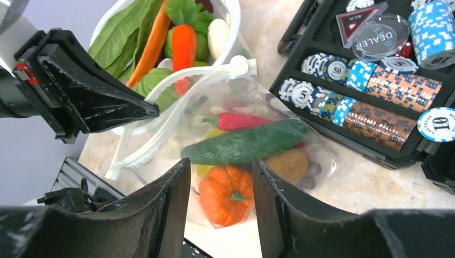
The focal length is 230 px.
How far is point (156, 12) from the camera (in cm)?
47.5
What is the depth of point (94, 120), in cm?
24.4
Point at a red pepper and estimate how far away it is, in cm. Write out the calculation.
Pixel: (229, 122)
Edge pixels: (202, 122), (271, 122)
Span in pixels = 271 - 202 = 69 px
Real span ~ 8.9 cm
Depth = focal length * real span / span in pixels = 230 * 8.9 / 69 = 29.7 cm
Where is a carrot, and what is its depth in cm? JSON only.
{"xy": [158, 33], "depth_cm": 44.9}
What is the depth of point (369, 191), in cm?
31.2
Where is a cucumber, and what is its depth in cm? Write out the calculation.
Pixel: (231, 149)
Edge pixels: (242, 130), (250, 161)
Span in pixels = sqrt((250 - 242)**2 + (161 - 130)**2) = 32 px
Real span ~ 4.0 cm
Depth = focal length * real span / span in pixels = 230 * 4.0 / 32 = 28.8 cm
